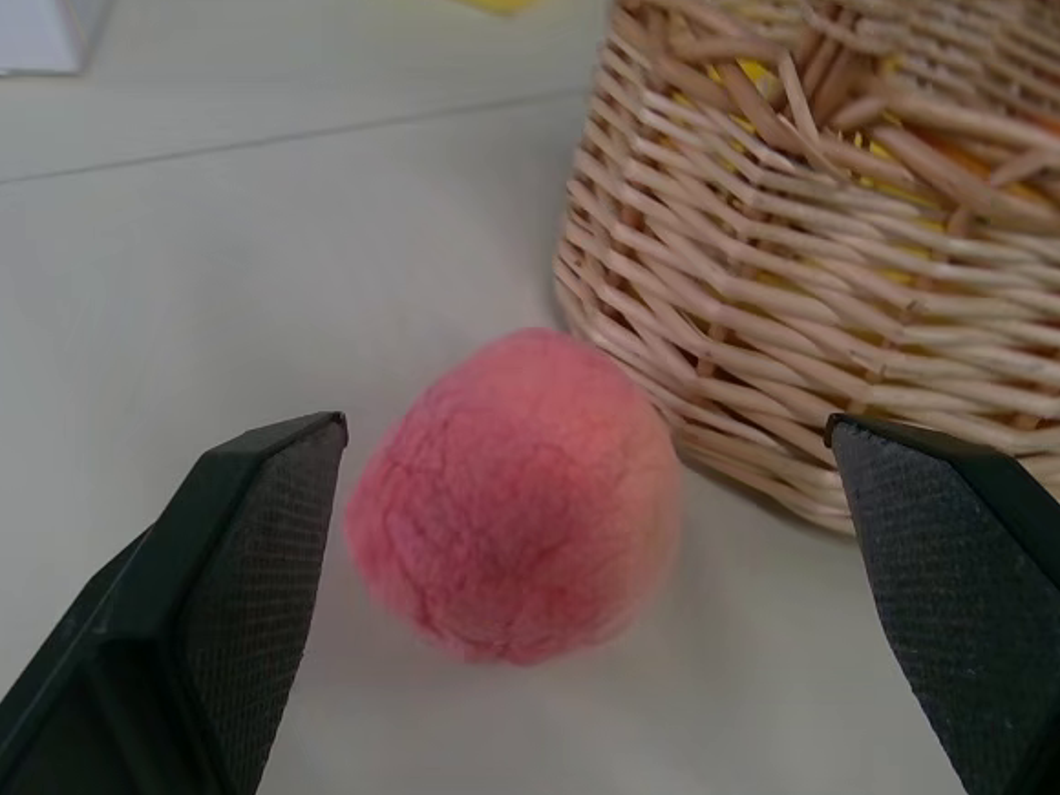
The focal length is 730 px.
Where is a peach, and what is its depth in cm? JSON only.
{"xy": [518, 498], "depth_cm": 12.6}
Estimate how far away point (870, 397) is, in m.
0.154
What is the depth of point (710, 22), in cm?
14.4
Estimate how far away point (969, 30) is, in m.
0.271
